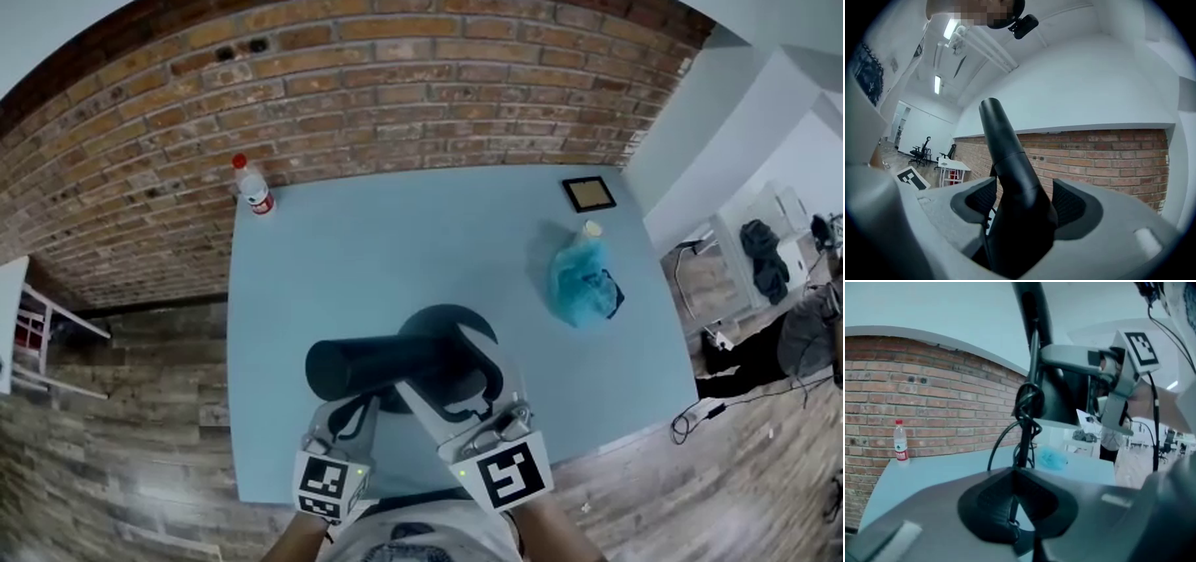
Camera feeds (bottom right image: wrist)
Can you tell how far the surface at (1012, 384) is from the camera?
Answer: Along the camera's viewing axis, the surface at (1012, 384) is 83.9 centimeters out.
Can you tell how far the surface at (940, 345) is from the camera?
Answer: Along the camera's viewing axis, the surface at (940, 345) is 39.0 centimeters out.
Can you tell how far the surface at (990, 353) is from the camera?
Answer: Along the camera's viewing axis, the surface at (990, 353) is 52.5 centimeters out.
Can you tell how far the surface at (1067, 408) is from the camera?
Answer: Along the camera's viewing axis, the surface at (1067, 408) is 13.1 centimeters out.
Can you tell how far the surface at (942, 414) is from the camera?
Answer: Along the camera's viewing axis, the surface at (942, 414) is 48.4 centimeters out.
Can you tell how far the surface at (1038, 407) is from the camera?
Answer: Along the camera's viewing axis, the surface at (1038, 407) is 12.2 centimeters out.
